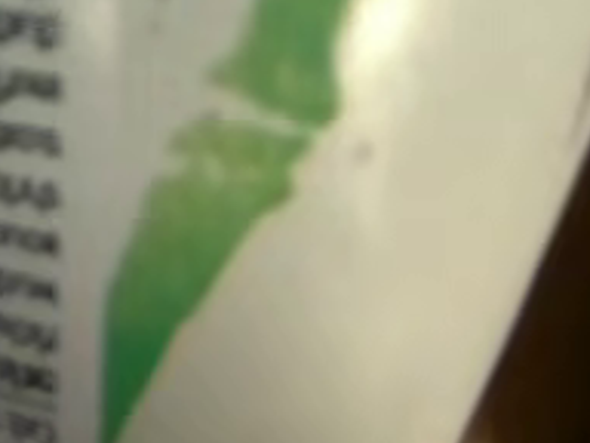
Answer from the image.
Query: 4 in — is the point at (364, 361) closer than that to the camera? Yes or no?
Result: Yes.
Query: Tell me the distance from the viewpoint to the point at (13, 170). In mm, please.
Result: 51 mm.
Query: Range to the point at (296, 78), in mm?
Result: 54 mm.
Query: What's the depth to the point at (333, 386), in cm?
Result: 6.2 cm.
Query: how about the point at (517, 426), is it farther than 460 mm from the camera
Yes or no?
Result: No.
